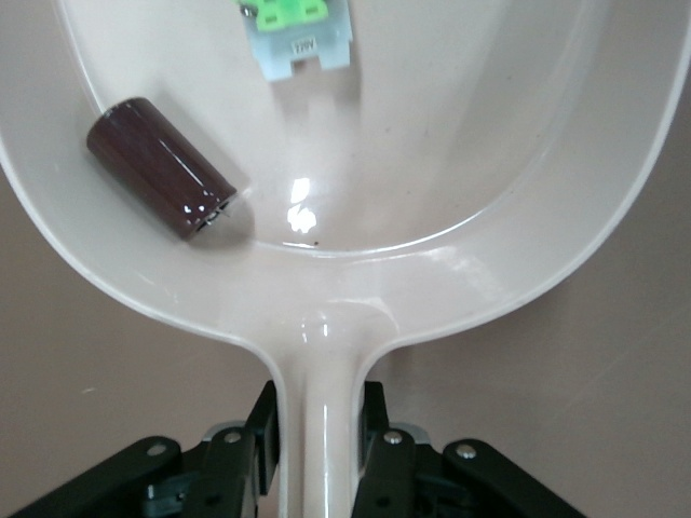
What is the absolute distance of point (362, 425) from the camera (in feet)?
0.460

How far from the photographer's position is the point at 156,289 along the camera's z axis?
14.4cm

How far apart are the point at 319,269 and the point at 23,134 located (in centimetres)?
11.2

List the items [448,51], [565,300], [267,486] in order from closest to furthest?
[267,486] < [448,51] < [565,300]

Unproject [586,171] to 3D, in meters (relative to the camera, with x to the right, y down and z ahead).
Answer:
(0.081, -0.032, 0.141)

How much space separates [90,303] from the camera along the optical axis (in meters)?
0.307

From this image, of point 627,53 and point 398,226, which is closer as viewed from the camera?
point 627,53

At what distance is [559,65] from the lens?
15.3cm

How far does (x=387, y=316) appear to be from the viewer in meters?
0.154

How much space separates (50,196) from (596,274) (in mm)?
278

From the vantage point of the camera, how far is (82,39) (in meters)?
0.162

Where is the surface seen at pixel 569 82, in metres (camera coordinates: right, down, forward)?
(0.081, -0.067, 0.152)

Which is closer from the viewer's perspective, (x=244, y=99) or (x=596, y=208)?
(x=596, y=208)

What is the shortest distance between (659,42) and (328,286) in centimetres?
13.3

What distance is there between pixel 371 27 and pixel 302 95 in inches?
1.44

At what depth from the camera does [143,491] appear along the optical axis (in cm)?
10.1

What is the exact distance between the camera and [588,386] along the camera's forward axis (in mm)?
258

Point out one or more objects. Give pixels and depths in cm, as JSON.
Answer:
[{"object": "cylinder", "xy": [162, 167], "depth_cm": 16.3}, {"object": "white component", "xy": [297, 38], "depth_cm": 15.9}, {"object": "pan", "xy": [454, 162], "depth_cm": 16.9}]
